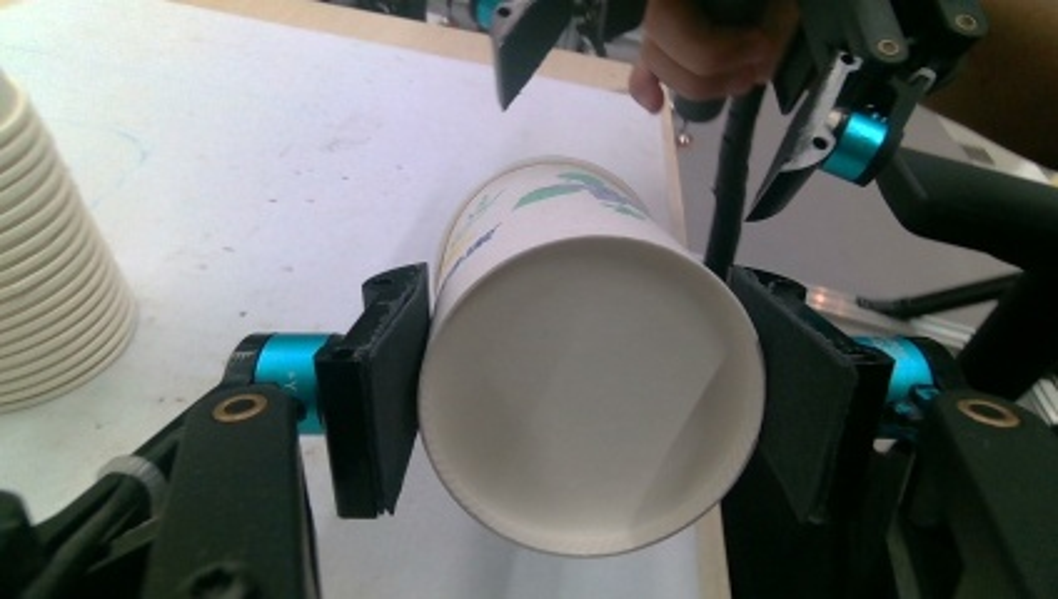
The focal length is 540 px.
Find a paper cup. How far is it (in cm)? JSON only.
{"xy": [592, 378], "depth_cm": 8.2}
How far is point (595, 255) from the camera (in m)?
0.078
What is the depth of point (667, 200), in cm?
35.4
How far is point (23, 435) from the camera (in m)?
0.188
